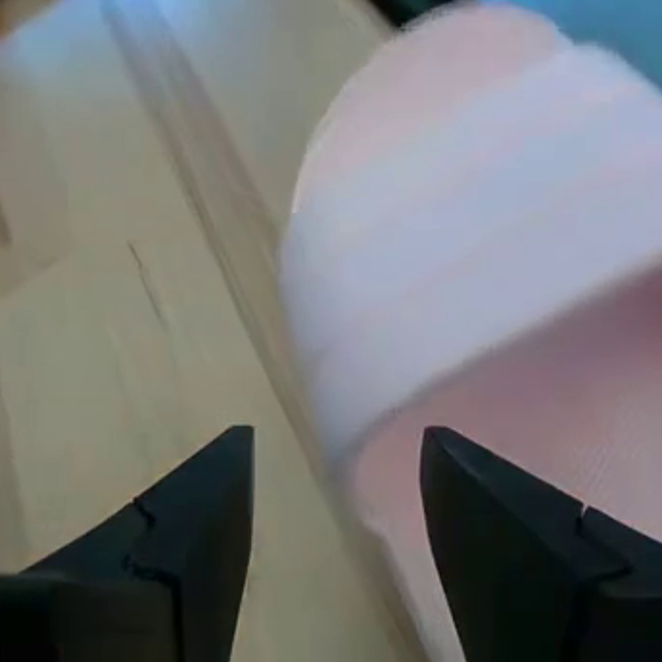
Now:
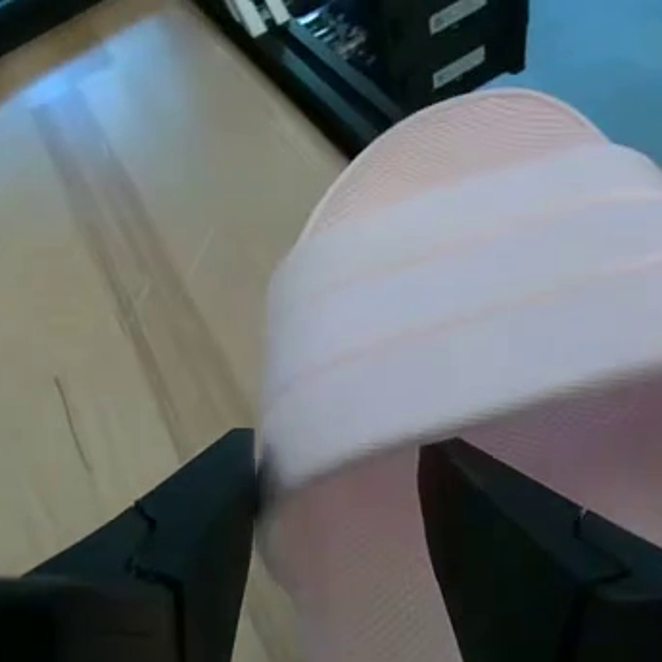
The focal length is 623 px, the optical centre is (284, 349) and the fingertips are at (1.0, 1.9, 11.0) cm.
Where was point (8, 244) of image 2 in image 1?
[84, 130]
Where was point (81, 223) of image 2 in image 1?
[148, 109]
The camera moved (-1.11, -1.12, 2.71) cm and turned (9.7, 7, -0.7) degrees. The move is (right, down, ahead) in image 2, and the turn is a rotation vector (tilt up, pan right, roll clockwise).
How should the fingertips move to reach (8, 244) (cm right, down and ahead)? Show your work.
Match in image 1: (84, 130)
Lens distortion: small, but the shift is too small to rely on once the turn is undone
Estimated depth ~ 29.3 cm
Right of the camera = (x - centre x) * depth / focal length = (8 - 284) * 29.3 / 623 = -13.0 cm
Down from the camera = (y - centre y) * depth / focal length = (244 - 349) * 29.3 / 623 = -4.9 cm
From the fingertips = (right, down, depth) - fingertips = (-13.0, -4.9, 29.3) - (1.0, 1.9, 11.0) = (-14.0, -6.8, 18.3) cm
If I closed now, would that point be between the fingertips? no
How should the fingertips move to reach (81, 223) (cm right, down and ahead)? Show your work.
Match in image 1: (148, 109)
Lens distortion: small, but the shift is too small to rely on once the turn is undone
Estimated depth ~ 28.9 cm
Right of the camera = (x - centre x) * depth / focal length = (81 - 284) * 28.9 / 623 = -9.4 cm
Down from the camera = (y - centre y) * depth / focal length = (223 - 349) * 28.9 / 623 = -5.8 cm
From the fingertips = (right, down, depth) - fingertips = (-9.4, -5.8, 28.9) - (1.0, 1.9, 11.0) = (-10.4, -7.7, 17.9) cm
If I closed now, would that point be between the fingertips? no
